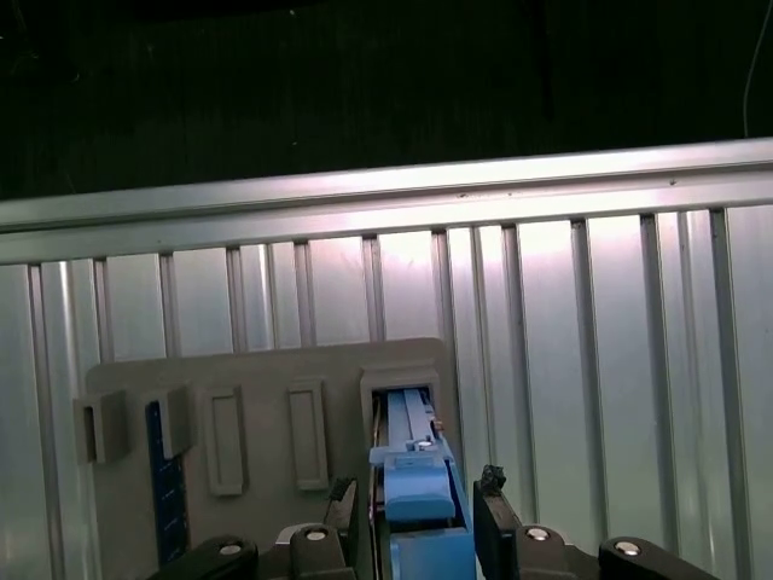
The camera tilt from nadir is 1 degree.
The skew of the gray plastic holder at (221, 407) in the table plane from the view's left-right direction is 85 degrees.
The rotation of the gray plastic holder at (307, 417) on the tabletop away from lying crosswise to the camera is 86 degrees.
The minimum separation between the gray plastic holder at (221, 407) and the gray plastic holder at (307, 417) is 0.026 m.
